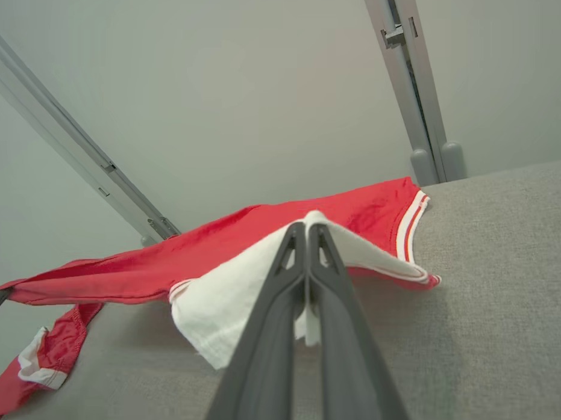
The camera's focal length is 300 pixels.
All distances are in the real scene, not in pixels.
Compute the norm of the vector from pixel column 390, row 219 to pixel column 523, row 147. About 46.4 centimetres.
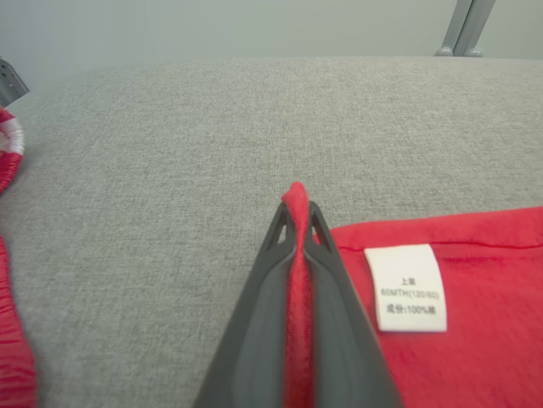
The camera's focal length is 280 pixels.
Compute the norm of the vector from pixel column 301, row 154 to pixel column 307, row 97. About 6.3 centimetres.
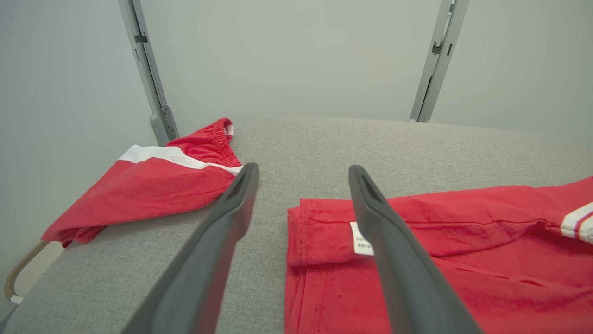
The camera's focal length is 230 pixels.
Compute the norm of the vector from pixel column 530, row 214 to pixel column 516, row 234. About 2.9 centimetres.
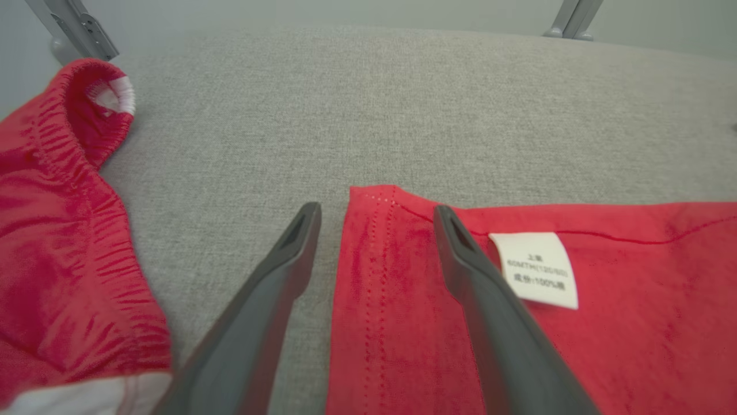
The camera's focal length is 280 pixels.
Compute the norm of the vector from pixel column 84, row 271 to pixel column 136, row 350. About 5.2 centimetres.
